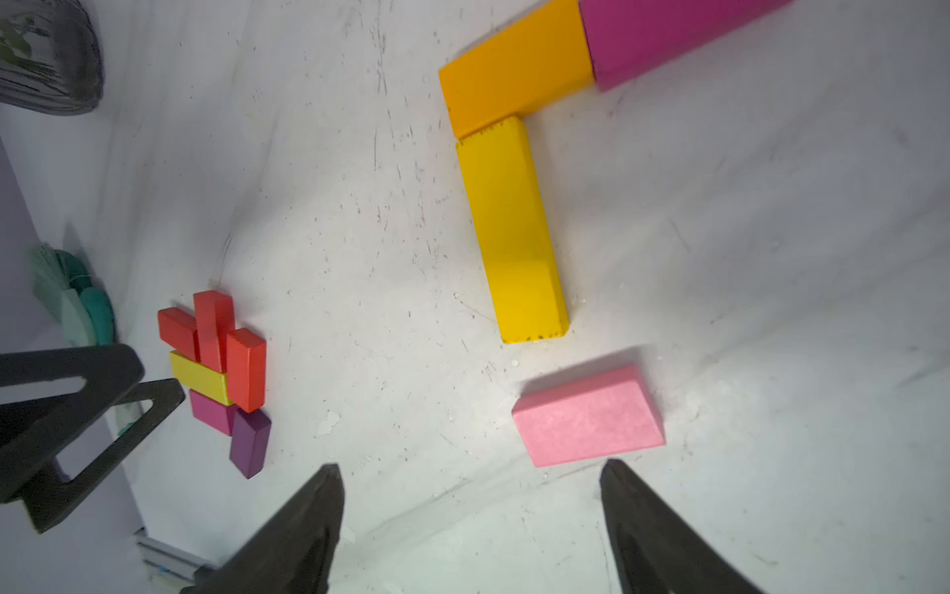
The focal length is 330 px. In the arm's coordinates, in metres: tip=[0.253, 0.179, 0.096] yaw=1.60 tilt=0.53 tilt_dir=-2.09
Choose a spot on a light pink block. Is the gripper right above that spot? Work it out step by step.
Light pink block: at (595, 417)
Where the gripper would land: (545, 369)
Offset right in the image ≈ 0.027 m
Offset up in the image ≈ -0.011 m
Image right, in the arm's axes = (cos(yaw), sin(yaw)) = (cos(1.60), sin(1.60)) = (-0.029, 1.000)
Image up, in the arm's axes = (-sin(yaw), cos(yaw)) = (-1.000, -0.029)
Move = offset right × image right + offset up × image up = 0.027 × (-0.029, 1.000) + (-0.011) × (-1.000, -0.029) = (0.010, 0.027) m
Goal = tip + move = (0.253, 0.179) + (0.010, 0.027) = (0.263, 0.206) m
Distance to move = √(0.010² + 0.027²) = 0.029 m
Lined up (within 0.02 m)? 0.029 ≥ 0.02, so no
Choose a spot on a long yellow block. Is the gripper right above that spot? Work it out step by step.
Long yellow block: at (496, 162)
Where the gripper would land: (545, 369)
Offset right in the image ≈ -0.021 m
Offset up in the image ≈ 0.092 m
Image right, in the arm's axes = (cos(yaw), sin(yaw)) = (cos(1.60), sin(1.60)) = (-0.029, 1.000)
Image up, in the arm's axes = (-sin(yaw), cos(yaw)) = (-1.000, -0.029)
Move = offset right × image right + offset up × image up = -0.021 × (-0.029, 1.000) + 0.092 × (-1.000, -0.029) = (-0.091, -0.024) m
Goal = tip + move = (0.253, 0.179) + (-0.091, -0.024) = (0.162, 0.155) m
Distance to move = √((-0.091)² + (-0.024)²) = 0.094 m
Lined up (within 0.02 m)? 0.094 ≥ 0.02, so no
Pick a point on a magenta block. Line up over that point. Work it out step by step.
Magenta block: at (638, 31)
Where the gripper would land: (545, 369)
Offset right in the image ≈ 0.030 m
Offset up in the image ≈ 0.128 m
Image right, in the arm's axes = (cos(yaw), sin(yaw)) = (cos(1.60), sin(1.60)) = (-0.029, 1.000)
Image up, in the arm's axes = (-sin(yaw), cos(yaw)) = (-1.000, -0.029)
Move = offset right × image right + offset up × image up = 0.030 × (-0.029, 1.000) + 0.128 × (-1.000, -0.029) = (-0.129, 0.026) m
Goal = tip + move = (0.253, 0.179) + (-0.129, 0.026) = (0.124, 0.205) m
Distance to move = √((-0.129)² + 0.026²) = 0.132 m
Lined up before moving (within 0.02 m)? 0.132 ≥ 0.02, so no
